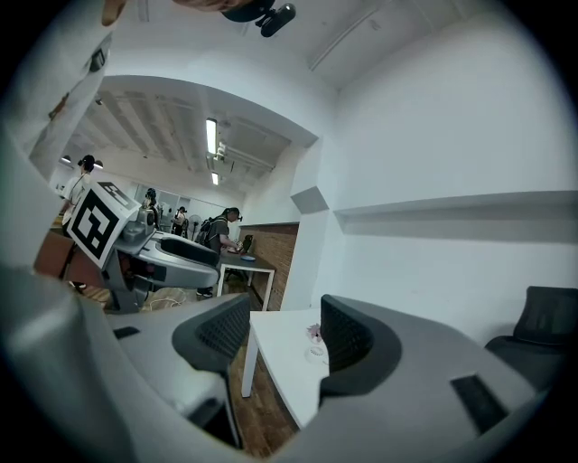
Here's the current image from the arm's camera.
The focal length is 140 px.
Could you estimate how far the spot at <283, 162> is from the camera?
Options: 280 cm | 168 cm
280 cm
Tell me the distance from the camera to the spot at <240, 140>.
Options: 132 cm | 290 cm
290 cm
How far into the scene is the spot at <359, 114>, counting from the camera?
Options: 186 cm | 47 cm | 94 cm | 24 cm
94 cm
